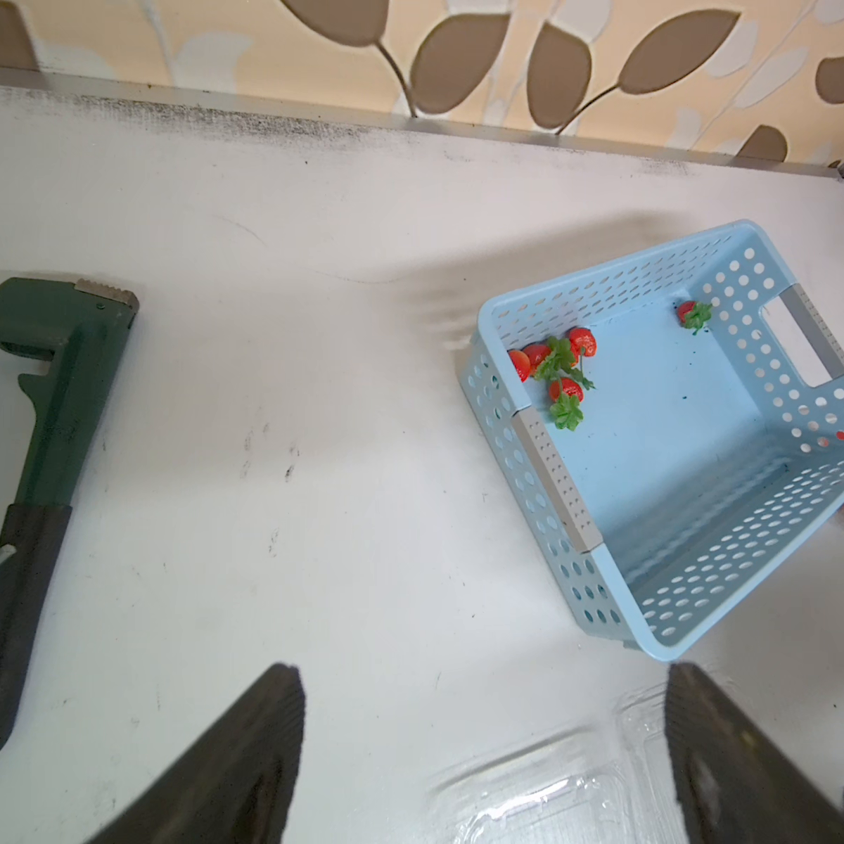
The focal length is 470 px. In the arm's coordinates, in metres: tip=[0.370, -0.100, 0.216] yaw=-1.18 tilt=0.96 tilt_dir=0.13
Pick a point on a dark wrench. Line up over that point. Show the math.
Dark wrench: at (31, 475)
Where the gripper would land: (361, 666)
Offset right in the picture ~ -0.171 m
Offset up in the picture ~ 0.080 m
Picture right, in the arm's axes = (cos(yaw), sin(yaw)) = (cos(-1.18), sin(-1.18)) = (0.381, -0.925)
Picture up, in the arm's axes = (-sin(yaw), cos(yaw)) = (0.925, 0.381)
Move = offset right * picture right + offset up * picture up = -0.171 * (0.381, -0.925) + 0.080 * (0.925, 0.381) = (0.009, 0.189) m
Goal = tip + move = (0.370, -0.100) + (0.009, 0.189) = (0.379, 0.089) m
Distance to move = sqrt(0.009**2 + 0.189**2) = 0.189 m
Already lined up (within 0.02 m)? 0.189 >= 0.02, so no
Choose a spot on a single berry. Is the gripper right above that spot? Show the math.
Single berry: at (695, 314)
Where the gripper would land: (361, 666)
Offset right in the picture ~ 0.267 m
Offset up in the picture ~ 0.271 m
Picture right, in the arm's axes = (cos(yaw), sin(yaw)) = (cos(-1.18), sin(-1.18)) = (0.381, -0.925)
Picture up, in the arm's axes = (-sin(yaw), cos(yaw)) = (0.925, 0.381)
Move = offset right * picture right + offset up * picture up = 0.267 * (0.381, -0.925) + 0.271 * (0.925, 0.381) = (0.352, -0.144) m
Goal = tip + move = (0.370, -0.100) + (0.352, -0.144) = (0.722, -0.244) m
Distance to move = sqrt(0.352**2 + (-0.144)**2) = 0.380 m
Lined up (within 0.02 m)? 0.380 >= 0.02, so no
